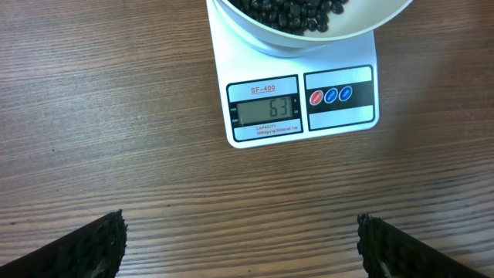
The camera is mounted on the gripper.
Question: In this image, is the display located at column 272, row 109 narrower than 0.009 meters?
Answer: No.

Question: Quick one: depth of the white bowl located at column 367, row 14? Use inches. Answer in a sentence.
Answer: Looking through the camera, the white bowl located at column 367, row 14 is about 7.4 inches away.

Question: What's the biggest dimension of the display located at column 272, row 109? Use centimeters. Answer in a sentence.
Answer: A ruler laid along the display located at column 272, row 109 would read about 5.1 centimeters.

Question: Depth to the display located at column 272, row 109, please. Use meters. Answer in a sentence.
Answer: The display located at column 272, row 109 appears at a camera distance of 0.238 meters.

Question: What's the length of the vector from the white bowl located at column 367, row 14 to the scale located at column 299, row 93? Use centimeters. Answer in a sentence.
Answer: The actual distance between the white bowl located at column 367, row 14 and the scale located at column 299, row 93 is close to 8.2 centimeters.

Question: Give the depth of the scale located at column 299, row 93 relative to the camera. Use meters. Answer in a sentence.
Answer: The depth of the scale located at column 299, row 93 is 0.237 meters.

